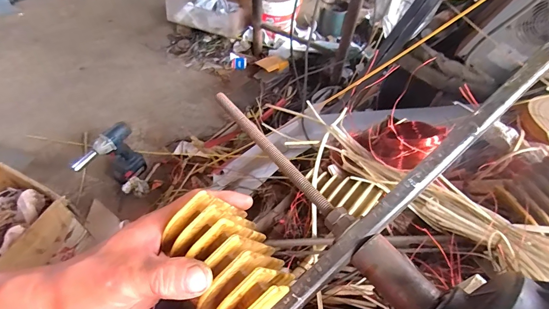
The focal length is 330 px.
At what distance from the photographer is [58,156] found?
1.323m

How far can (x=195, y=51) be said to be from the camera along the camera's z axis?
1.669m

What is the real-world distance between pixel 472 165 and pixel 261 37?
49.69 inches

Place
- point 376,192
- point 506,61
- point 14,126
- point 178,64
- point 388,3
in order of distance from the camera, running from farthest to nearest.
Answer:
point 178,64, point 14,126, point 388,3, point 506,61, point 376,192

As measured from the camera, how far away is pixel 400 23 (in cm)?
102.0

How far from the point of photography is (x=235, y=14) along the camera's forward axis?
65.27 inches

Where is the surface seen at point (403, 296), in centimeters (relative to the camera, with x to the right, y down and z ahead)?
(7.7, 8.5, 20.0)

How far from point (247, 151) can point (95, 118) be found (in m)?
0.707

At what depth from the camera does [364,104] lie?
141.5cm

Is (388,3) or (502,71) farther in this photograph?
(388,3)

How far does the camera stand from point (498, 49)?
845 mm

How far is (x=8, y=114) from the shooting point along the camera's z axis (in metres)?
1.407

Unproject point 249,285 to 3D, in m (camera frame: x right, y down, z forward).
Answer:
(-0.015, 0.080, 0.202)

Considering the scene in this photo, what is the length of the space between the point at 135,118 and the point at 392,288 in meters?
1.455

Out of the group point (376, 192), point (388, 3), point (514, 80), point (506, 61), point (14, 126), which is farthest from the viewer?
point (14, 126)

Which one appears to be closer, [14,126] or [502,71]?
[502,71]

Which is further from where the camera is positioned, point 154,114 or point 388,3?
point 154,114

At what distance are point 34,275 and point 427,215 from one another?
1.626ft

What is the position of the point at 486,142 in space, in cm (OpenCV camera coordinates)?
(42.2, -2.5, 66.2)

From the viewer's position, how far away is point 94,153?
1076 mm

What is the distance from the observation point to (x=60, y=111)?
1532 mm

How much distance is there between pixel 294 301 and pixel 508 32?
2.980 feet

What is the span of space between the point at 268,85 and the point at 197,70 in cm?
36.2
